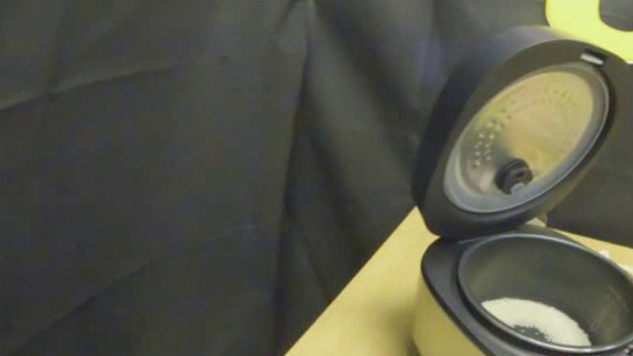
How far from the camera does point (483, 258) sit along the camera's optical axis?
15.49 inches

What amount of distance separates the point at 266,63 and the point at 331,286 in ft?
2.63

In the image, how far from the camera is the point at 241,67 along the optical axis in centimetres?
79.0

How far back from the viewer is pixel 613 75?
273mm

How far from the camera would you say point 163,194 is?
72.4cm

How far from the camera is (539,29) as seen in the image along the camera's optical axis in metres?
0.26

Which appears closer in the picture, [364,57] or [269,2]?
[269,2]

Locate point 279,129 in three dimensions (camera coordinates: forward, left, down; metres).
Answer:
(0.922, 0.097, -0.136)

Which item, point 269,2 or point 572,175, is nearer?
point 572,175

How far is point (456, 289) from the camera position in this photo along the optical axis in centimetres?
33.1

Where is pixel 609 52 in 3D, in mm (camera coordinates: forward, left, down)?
(249, -261, -148)

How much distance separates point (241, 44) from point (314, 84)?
0.792 ft

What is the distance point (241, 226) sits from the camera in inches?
35.25

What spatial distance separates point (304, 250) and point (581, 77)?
98.7 cm

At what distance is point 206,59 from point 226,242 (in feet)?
1.53

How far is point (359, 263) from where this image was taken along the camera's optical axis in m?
1.12

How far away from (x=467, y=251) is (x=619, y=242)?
0.67 m

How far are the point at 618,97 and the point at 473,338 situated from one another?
1.111ft

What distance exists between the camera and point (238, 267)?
0.90 metres

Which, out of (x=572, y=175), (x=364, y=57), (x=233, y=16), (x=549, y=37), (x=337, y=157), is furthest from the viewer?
(x=337, y=157)

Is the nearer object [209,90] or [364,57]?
[209,90]

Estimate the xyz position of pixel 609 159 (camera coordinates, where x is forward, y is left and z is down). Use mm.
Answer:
(642, -652, -63)

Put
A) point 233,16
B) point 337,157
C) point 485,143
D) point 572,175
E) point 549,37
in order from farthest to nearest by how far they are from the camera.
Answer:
point 337,157 > point 233,16 > point 572,175 > point 485,143 > point 549,37
